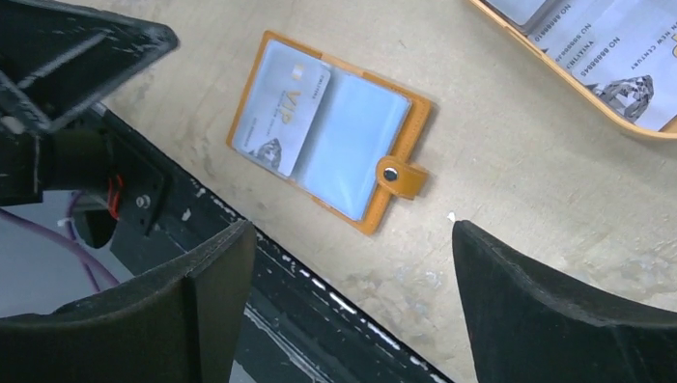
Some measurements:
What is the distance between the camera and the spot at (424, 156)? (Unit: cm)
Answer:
28.5 cm
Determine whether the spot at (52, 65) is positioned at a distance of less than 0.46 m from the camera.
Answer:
Yes
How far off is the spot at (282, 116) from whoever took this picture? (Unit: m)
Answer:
0.326 m
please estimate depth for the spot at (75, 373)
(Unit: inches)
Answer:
2.3 in
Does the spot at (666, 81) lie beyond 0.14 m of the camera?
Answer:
Yes
